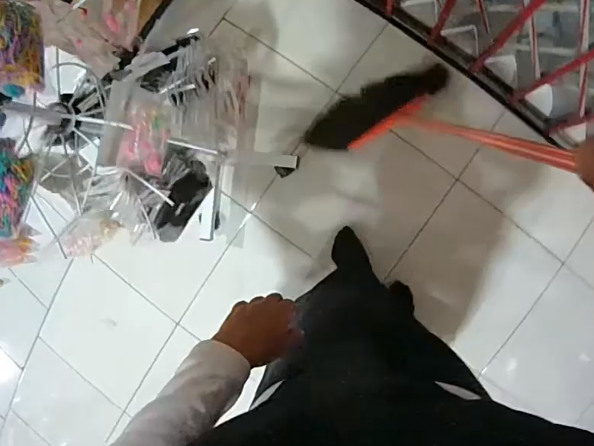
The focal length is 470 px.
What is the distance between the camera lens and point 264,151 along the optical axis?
1239mm

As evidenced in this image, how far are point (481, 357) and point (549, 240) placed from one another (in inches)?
14.79

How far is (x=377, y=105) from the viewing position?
117.4 centimetres

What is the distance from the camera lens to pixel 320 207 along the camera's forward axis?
1220 millimetres

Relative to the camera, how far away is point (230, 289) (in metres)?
1.281

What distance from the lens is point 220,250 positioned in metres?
1.279

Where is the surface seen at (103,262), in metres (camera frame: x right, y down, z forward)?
(-0.573, 0.117, 1.304)

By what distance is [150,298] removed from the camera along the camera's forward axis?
4.327 ft

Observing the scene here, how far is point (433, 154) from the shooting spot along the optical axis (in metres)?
1.166

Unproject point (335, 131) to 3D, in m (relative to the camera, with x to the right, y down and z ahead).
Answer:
(0.097, -0.234, 1.189)

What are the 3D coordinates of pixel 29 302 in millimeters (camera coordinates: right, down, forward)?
(-905, 263, 1382)

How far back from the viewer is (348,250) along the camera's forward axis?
1240 millimetres

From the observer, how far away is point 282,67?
122.6cm
